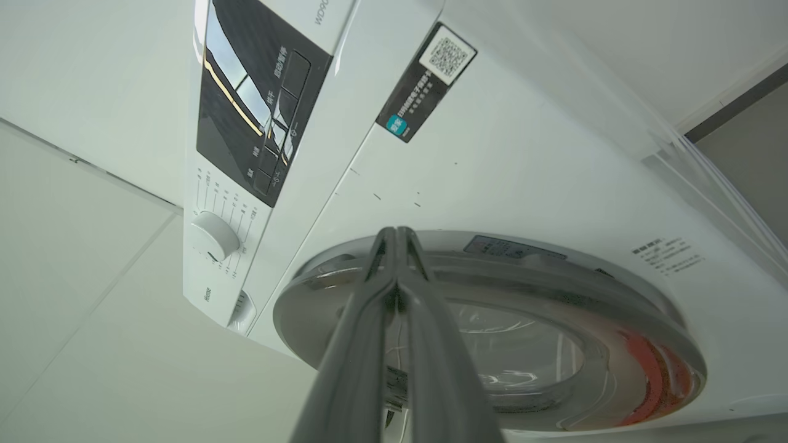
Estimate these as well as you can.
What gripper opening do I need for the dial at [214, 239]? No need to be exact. Around 53 millimeters
